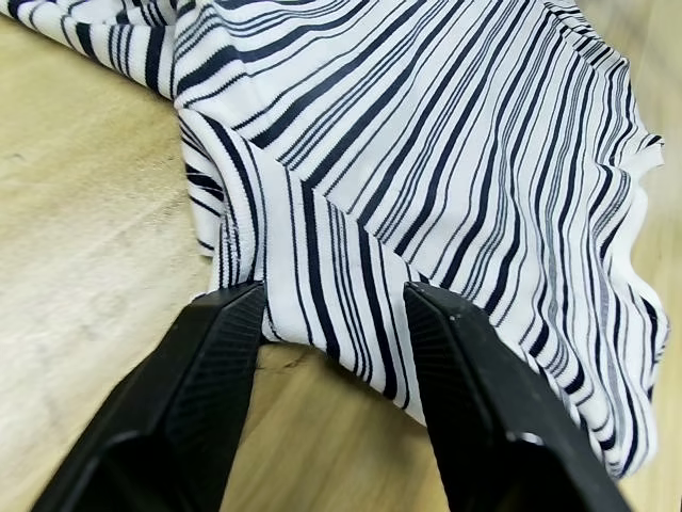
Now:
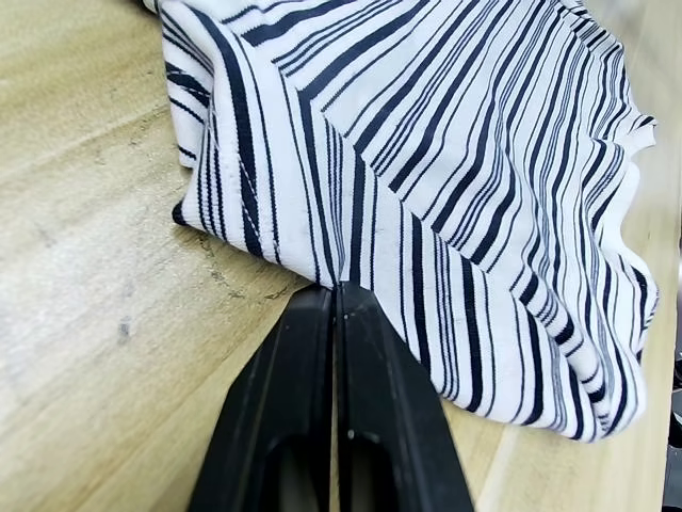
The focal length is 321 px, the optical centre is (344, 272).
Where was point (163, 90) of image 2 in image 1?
[183, 176]
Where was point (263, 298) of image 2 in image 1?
[283, 368]
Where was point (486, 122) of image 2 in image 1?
[489, 167]
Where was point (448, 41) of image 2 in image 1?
[448, 84]
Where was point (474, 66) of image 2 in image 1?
[476, 108]
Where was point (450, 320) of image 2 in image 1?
hidden
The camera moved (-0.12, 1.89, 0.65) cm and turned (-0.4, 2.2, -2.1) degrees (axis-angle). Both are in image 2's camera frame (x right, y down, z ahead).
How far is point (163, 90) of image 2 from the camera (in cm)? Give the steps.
In image 1: (183, 176)
Lens distortion: small
Without the rotation = (183, 176) rotated by (0.4, -2.2, 2.1) degrees = (171, 165)
Shift in y = 165 - 90 = 75 px
Pixels from centre = 165 - 272 = -107 px
Depth = (focal length * move down - pixels from centre * move ahead) / shift = (321 * 1.89 - (-107) * 0.65) / 75 = (606.69 - (-69.55)) / 75 = 676.24 / 75 = 9.0 cm
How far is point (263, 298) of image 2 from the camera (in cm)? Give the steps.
In image 1: (283, 368)
Lens distortion: small
Without the rotation = (283, 368) rotated by (0.4, -2.2, 2.1) degrees = (267, 364)
Shift in y = 364 - 298 = 66 px
Pixels from centre = 364 - 272 = 92 px
Depth = (focal length * move down - pixels from centre * move ahead) / shift = (321 * 1.89 - 92 * 0.65) / 66 = (606.69 - 59.8) / 66 = 546.89 / 66 = 8.3 cm
